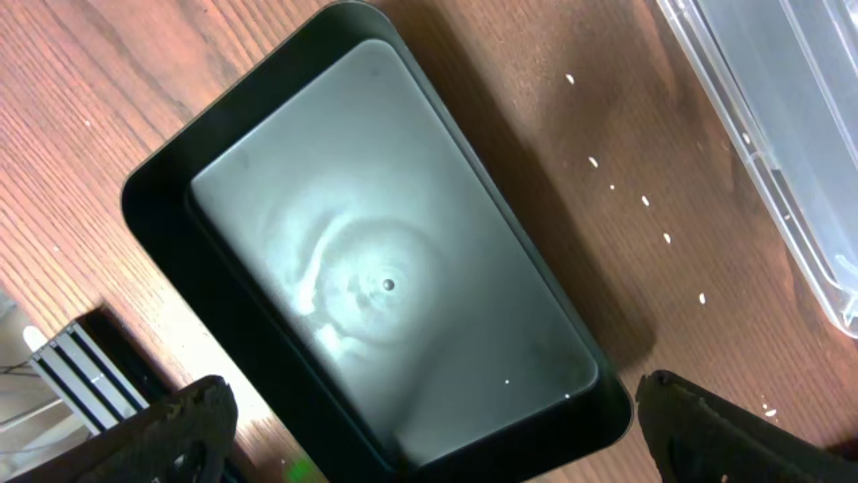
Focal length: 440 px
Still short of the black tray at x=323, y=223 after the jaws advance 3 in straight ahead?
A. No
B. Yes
B.
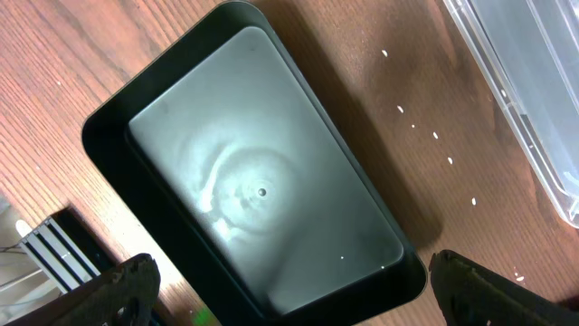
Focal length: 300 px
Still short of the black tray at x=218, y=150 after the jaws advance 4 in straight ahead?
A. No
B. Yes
B.
